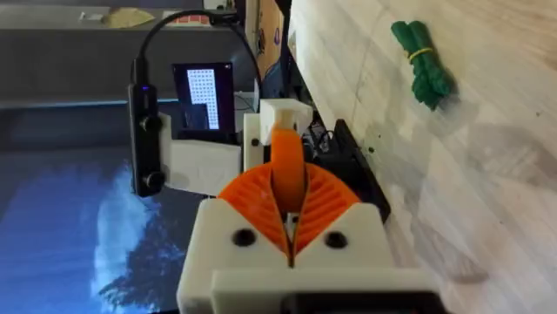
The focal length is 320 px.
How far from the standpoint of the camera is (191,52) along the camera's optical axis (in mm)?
3807

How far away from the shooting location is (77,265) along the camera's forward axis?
305.0 cm

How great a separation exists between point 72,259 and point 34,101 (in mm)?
1753

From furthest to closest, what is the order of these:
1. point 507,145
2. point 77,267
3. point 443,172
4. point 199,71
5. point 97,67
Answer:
point 97,67, point 77,267, point 199,71, point 443,172, point 507,145

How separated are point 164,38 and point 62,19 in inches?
39.14

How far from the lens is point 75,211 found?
3246 mm

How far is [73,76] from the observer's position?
3.35 metres

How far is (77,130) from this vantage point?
356.6 cm

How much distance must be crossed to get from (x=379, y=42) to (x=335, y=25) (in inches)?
6.51

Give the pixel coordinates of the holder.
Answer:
(283, 113)

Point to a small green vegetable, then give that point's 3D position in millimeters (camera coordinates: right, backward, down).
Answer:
(421, 64), at (140, -319, -88)

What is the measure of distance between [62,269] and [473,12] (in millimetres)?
3753

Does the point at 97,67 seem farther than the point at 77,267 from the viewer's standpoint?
Yes

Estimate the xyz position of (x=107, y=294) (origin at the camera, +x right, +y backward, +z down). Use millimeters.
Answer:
(-1656, -3015, 1345)

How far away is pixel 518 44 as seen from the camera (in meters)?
0.24

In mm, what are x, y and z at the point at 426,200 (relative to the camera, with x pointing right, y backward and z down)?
(160, -352, 53)

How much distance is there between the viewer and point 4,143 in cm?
339.4

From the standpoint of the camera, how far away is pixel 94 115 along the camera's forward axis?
3.65 m

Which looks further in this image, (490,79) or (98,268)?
(98,268)
